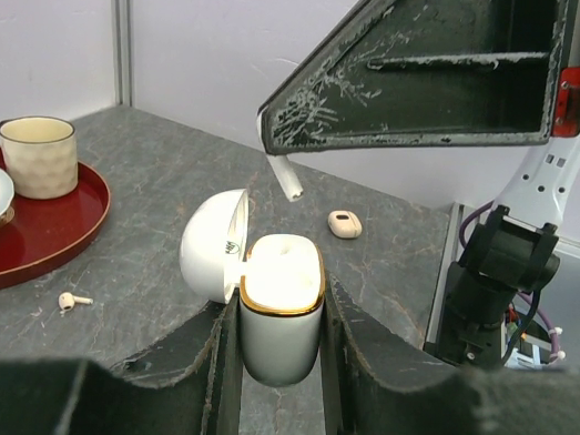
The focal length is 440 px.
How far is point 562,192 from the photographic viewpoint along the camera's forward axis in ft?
1.395

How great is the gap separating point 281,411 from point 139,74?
788 millimetres

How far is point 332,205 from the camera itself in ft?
2.343

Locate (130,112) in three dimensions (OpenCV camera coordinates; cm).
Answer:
(-32.9, -21.6, 89.8)

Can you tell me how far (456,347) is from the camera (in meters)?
0.473

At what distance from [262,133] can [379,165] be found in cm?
70.6

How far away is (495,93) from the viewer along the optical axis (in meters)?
0.130

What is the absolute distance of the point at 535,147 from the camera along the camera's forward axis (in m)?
0.436

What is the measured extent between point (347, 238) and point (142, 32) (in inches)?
23.92

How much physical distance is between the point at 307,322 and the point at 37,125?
61.0 cm

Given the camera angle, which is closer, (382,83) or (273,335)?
(273,335)

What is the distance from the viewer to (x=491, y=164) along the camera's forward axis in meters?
0.734

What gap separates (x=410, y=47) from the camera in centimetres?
12.5

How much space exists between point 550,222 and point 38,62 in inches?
31.97

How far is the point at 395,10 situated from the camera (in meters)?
0.121

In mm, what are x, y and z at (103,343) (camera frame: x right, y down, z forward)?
(-180, 121, 413)

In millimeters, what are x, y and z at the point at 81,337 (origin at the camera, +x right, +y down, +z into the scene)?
(-202, 116, 414)

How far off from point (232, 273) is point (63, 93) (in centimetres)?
85.4

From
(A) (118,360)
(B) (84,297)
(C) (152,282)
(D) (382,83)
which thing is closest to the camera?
(D) (382,83)

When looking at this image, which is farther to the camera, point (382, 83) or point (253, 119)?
point (253, 119)

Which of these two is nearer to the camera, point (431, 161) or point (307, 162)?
point (431, 161)

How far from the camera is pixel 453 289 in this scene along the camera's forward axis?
0.534 m

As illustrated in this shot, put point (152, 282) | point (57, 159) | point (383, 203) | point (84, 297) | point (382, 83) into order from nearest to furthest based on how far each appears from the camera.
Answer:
point (382, 83)
point (84, 297)
point (152, 282)
point (57, 159)
point (383, 203)
